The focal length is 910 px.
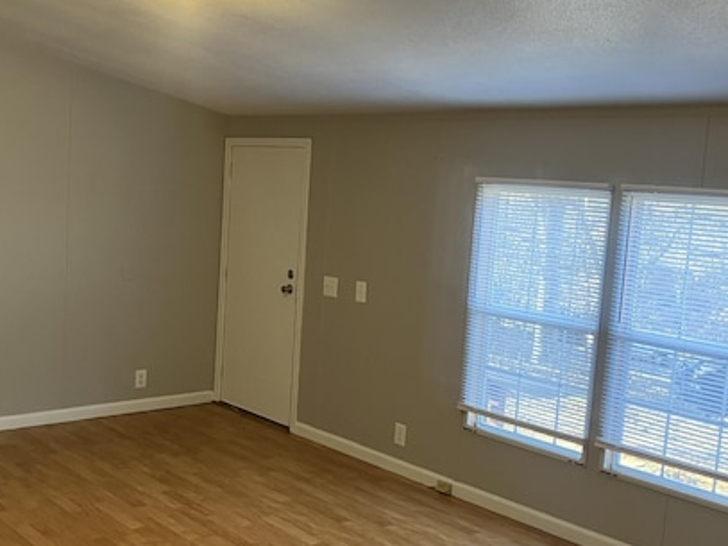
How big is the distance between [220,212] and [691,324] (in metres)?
3.49

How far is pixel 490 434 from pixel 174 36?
2.58 metres

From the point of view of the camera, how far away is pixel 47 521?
162 inches

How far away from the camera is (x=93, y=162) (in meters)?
5.70

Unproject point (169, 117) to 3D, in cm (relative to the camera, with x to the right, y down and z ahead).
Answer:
(-130, -104, 607)

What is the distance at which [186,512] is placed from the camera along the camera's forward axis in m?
4.39

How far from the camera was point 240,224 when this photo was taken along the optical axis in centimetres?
634

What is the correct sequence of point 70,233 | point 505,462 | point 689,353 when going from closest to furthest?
point 689,353 < point 505,462 < point 70,233

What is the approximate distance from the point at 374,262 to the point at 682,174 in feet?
6.28

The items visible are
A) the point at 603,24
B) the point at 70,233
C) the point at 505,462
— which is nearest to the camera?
the point at 603,24

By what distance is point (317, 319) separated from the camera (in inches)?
229

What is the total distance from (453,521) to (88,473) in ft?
6.48

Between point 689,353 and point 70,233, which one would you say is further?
point 70,233

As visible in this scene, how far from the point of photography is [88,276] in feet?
18.9

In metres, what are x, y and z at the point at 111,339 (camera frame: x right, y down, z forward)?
(-1.67, 0.44, 5.94)

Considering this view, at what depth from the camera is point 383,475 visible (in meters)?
5.26

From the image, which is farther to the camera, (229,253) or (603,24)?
(229,253)

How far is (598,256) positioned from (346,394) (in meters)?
1.93

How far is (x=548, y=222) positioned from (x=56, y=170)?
2.97m

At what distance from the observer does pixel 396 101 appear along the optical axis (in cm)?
495

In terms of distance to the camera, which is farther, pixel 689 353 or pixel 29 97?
pixel 29 97

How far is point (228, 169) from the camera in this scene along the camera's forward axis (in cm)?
641

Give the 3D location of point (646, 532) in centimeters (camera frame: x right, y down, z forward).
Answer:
(127, 118, 420)
